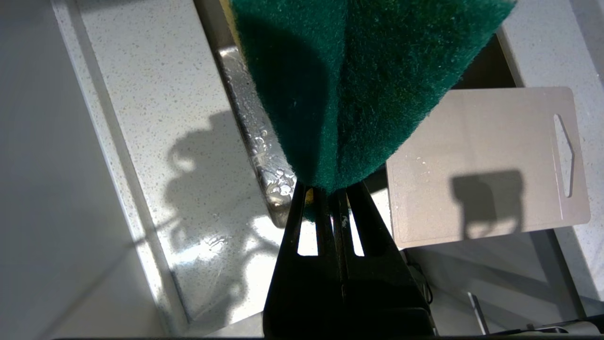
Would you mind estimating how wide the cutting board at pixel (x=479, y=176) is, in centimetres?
Around 21.8 cm, I'd say.
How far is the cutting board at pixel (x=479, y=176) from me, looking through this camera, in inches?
Its depth is about 17.4 in.
